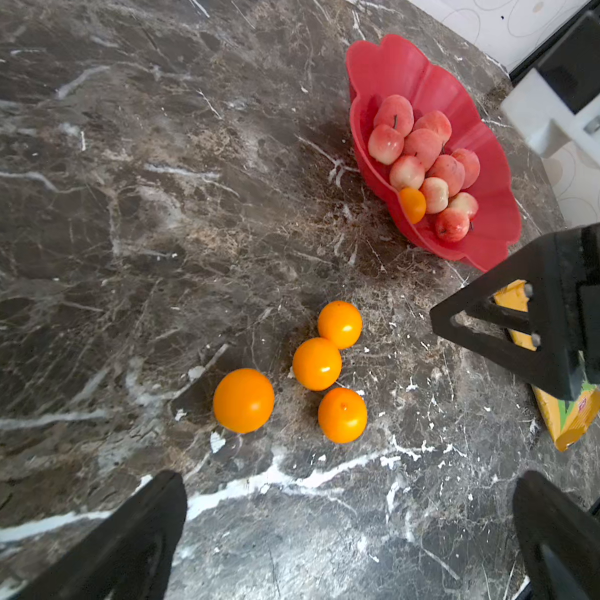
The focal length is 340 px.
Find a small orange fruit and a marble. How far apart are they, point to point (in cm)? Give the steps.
Small orange fruit: pixel (244, 390), depth ≈ 18.4 cm
Marble: pixel (127, 213), depth ≈ 20.3 cm
Difference across the image ≈ 12.2 cm
Depth difference = 20.3 - 18.4 = 1.9 cm
Total distance = sqrt(difference across the image^2 + depth difference^2) = sqrt(12.2^2 + 1.9^2) = 12.3 cm
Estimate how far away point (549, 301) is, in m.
0.141
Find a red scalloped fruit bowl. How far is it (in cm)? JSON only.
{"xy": [387, 69], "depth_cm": 35.3}
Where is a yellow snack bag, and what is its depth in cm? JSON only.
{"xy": [567, 417], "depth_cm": 39.2}
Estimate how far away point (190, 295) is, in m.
0.210
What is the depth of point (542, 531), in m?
0.082
